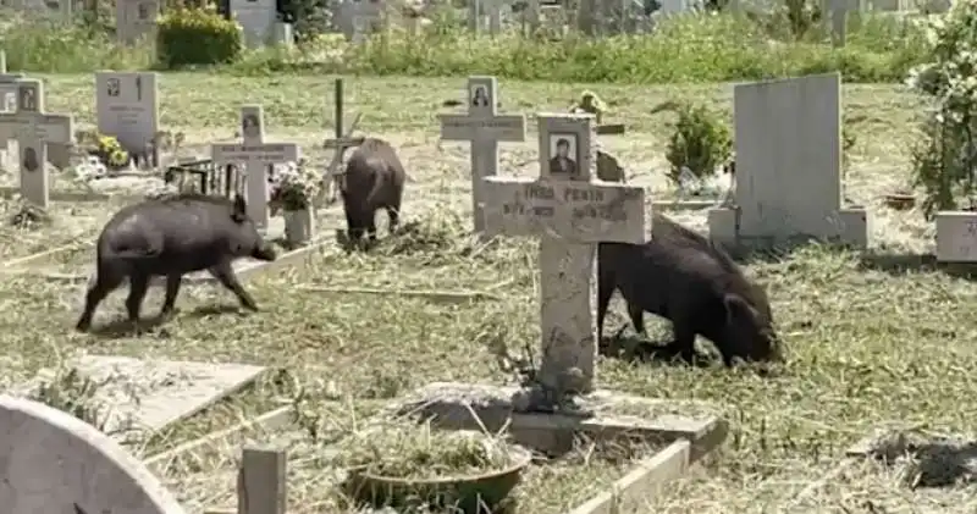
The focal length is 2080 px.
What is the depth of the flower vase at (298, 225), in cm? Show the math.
Edge pixels: (299, 209), (299, 246)
Real size ≈ 27.2 cm
Size in the image = 246 − 209 = 37 px
Depth = focal length × real size / size in the image = 2080 × 27.2 / 37 = 1529.1 cm
